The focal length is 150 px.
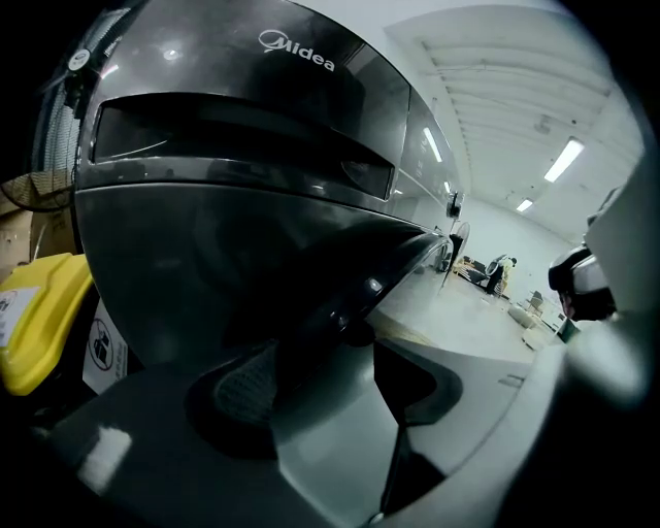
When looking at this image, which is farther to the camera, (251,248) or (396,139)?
(396,139)

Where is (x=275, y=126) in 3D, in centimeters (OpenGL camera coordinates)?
(-2.5, 6.3, -5.6)

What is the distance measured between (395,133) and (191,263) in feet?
0.502

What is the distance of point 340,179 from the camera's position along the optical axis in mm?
88

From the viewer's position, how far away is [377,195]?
0.360 ft

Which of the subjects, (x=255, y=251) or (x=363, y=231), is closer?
(x=255, y=251)

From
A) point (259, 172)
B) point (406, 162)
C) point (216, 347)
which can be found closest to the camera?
point (259, 172)

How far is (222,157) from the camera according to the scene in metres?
0.052

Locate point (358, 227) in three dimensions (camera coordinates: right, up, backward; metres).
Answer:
(0.021, 0.027, -0.113)

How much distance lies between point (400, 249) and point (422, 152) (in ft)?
0.366

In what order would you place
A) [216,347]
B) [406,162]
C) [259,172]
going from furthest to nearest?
[406,162], [216,347], [259,172]

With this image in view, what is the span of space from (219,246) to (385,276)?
9.0 centimetres

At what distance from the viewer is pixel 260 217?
0.072 meters

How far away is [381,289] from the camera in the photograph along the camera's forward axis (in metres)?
0.084

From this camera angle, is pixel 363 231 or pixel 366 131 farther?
pixel 363 231

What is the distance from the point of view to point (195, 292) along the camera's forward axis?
2.63 inches

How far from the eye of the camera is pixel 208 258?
0.065 m

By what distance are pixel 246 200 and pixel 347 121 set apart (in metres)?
0.070

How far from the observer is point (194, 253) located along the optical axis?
0.198 feet

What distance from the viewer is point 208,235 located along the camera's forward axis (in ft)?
0.202

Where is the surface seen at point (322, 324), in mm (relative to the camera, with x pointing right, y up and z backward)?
(-4, -31, -76)

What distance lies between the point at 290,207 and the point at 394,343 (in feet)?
0.294

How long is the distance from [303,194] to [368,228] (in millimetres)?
69
